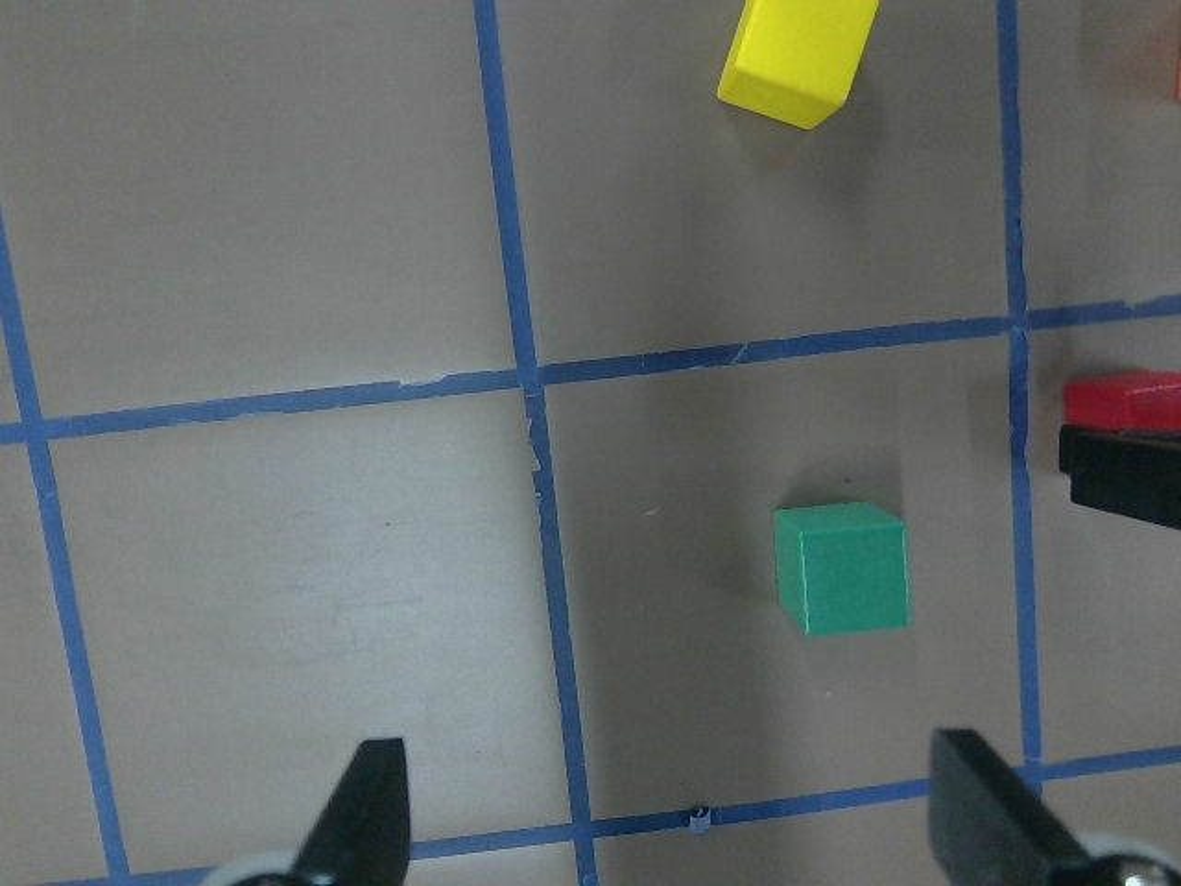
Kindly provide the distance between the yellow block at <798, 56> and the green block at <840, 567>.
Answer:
Approx. 0.219 metres.
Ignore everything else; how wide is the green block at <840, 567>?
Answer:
Approx. 0.063 metres.
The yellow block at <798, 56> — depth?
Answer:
Approx. 0.354 metres.
